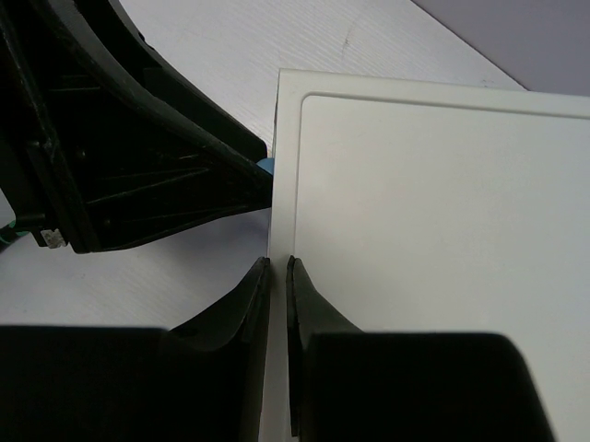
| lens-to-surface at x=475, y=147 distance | 15.3 cm. |
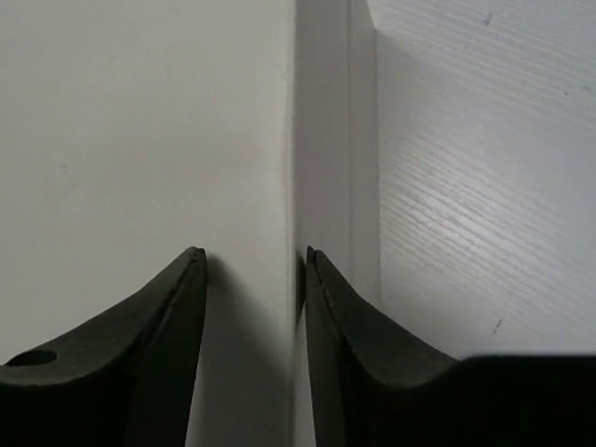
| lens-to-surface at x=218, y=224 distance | 14.5 cm. |
